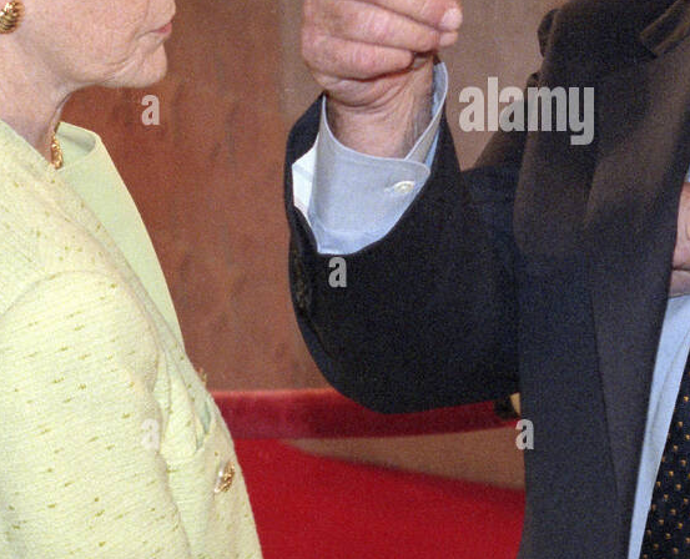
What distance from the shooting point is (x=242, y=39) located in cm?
388

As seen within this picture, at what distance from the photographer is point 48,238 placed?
4.58 ft

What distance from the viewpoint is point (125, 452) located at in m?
1.37

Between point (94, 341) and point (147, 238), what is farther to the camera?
point (147, 238)

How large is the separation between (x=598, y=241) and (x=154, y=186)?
7.98 feet

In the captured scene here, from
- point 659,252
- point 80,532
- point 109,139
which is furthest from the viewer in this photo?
point 109,139

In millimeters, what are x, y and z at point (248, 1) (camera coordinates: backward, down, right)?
(-3836, -606, -210)

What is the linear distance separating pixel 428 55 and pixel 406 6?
5.4 inches

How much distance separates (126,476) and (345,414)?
3.80ft

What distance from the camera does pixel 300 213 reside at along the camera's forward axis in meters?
1.72

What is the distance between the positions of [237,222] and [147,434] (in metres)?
2.59

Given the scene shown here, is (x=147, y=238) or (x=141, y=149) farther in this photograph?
(x=141, y=149)

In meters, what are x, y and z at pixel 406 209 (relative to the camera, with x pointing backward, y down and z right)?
(-1.69, -0.07, 0.06)

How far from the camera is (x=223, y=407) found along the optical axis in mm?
2526

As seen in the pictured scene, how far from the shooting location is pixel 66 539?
1353 millimetres

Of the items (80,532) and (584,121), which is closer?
(80,532)

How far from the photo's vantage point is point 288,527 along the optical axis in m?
3.87

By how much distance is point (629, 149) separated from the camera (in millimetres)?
1781

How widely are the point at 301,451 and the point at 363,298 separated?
101 inches

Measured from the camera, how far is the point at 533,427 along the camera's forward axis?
1.80 meters

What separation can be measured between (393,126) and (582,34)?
0.40m

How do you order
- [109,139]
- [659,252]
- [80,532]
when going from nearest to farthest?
1. [80,532]
2. [659,252]
3. [109,139]

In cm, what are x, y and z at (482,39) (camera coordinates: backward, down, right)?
(-368, -51, 29)
